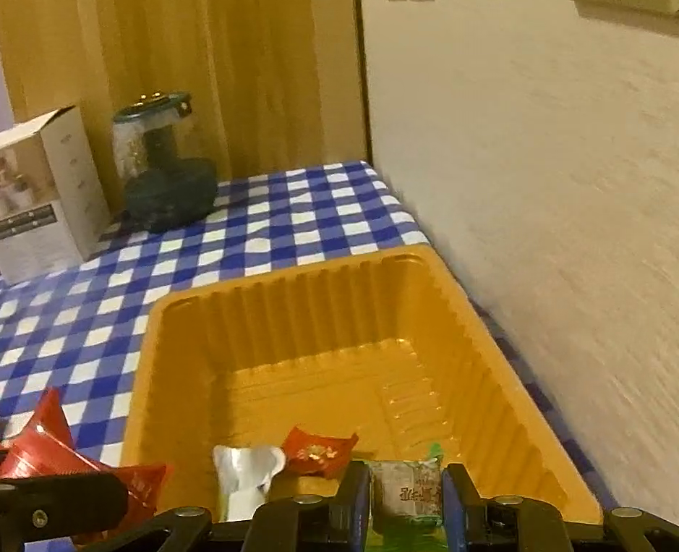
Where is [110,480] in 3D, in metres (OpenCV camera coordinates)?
(-0.074, 0.062, 0.152)

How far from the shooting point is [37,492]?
124 millimetres

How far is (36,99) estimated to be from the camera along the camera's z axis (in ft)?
2.158

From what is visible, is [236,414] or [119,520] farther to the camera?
[236,414]

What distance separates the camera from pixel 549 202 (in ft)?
0.996

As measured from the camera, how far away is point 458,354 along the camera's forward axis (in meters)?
0.321

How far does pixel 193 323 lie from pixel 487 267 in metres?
0.233

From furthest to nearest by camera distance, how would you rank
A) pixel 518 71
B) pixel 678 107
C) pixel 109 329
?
pixel 109 329, pixel 518 71, pixel 678 107

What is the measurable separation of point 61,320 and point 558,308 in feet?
1.593

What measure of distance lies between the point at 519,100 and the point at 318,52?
470mm

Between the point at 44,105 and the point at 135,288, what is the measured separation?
1.137 feet

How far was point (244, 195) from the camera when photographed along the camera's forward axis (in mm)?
733

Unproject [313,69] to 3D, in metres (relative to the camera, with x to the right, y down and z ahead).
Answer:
(-0.042, -0.291, 0.726)

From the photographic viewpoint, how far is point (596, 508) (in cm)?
18.6

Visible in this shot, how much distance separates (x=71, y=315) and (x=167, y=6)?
0.419 metres

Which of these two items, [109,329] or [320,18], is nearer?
[109,329]

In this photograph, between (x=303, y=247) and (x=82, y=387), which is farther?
(x=303, y=247)

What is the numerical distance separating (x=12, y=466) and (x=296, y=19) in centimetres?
67.8

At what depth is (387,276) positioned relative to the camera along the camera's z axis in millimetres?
405

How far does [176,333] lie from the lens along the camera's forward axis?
381 mm

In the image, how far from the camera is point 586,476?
0.922ft

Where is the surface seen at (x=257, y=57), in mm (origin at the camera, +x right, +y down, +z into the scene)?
(-119, -304, 704)

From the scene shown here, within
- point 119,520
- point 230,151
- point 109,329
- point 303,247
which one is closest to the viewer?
point 119,520
